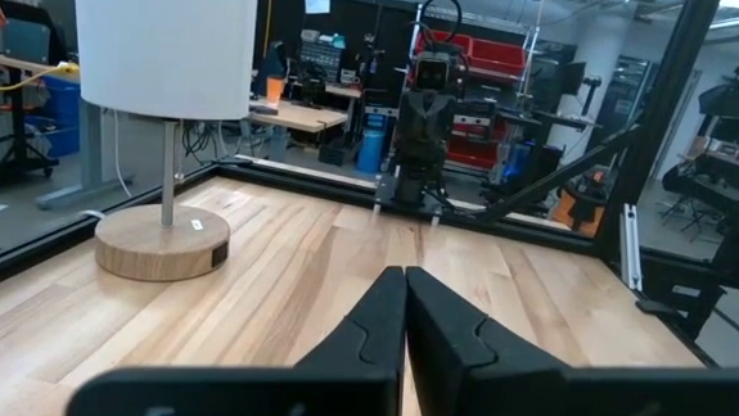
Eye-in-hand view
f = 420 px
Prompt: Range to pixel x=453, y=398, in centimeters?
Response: 6.5 cm

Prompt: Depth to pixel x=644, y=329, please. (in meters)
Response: 0.525 m

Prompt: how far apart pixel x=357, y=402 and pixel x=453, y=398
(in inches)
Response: 1.4 in

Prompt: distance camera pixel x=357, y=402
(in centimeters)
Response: 3.5 cm

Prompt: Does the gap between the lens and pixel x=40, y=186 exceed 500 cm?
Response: No

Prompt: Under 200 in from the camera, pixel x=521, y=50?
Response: Yes

